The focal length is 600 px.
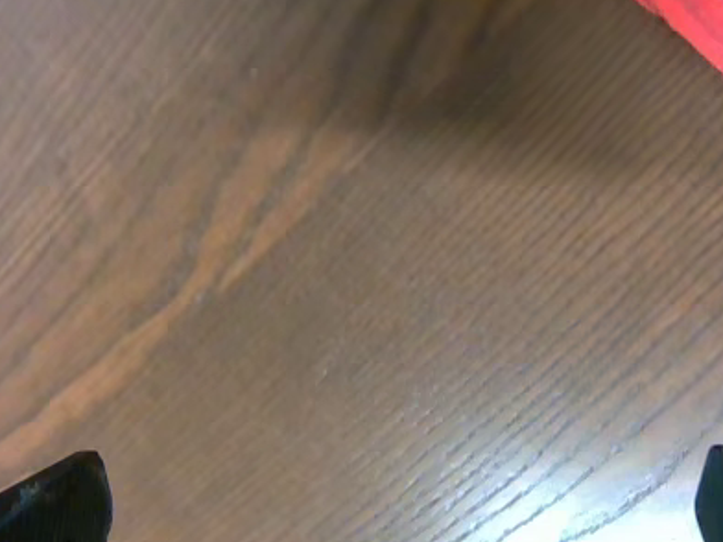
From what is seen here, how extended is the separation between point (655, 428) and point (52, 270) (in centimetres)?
27.2

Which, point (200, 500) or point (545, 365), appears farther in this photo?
point (200, 500)

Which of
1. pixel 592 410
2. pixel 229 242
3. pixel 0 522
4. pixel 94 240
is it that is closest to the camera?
pixel 0 522

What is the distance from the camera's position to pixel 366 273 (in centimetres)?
24.1

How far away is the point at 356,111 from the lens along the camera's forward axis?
9.50 inches

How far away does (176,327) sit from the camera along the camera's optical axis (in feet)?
0.890

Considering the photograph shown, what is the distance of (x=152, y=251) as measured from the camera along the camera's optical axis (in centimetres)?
27.5

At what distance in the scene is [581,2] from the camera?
0.212m

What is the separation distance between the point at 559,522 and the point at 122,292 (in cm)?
21.1

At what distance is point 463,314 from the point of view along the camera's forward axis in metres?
0.228

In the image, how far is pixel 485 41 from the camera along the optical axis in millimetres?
224

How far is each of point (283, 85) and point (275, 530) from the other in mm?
188

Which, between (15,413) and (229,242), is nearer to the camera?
(229,242)

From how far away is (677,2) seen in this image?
0.623 ft

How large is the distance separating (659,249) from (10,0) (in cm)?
31.4

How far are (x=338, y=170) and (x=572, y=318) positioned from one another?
108 mm

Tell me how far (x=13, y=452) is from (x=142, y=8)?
0.222 metres

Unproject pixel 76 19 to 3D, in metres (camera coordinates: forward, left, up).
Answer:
(0.285, 0.131, 0.116)

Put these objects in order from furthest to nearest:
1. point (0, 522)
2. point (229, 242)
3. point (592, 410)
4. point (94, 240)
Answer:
1. point (94, 240)
2. point (229, 242)
3. point (592, 410)
4. point (0, 522)

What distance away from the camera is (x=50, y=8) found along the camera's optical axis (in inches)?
11.43

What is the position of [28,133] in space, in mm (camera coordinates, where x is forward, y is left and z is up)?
(296, 159, 66)

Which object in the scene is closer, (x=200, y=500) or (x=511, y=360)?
(x=511, y=360)

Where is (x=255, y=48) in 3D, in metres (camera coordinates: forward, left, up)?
(0.256, 0.044, 0.093)
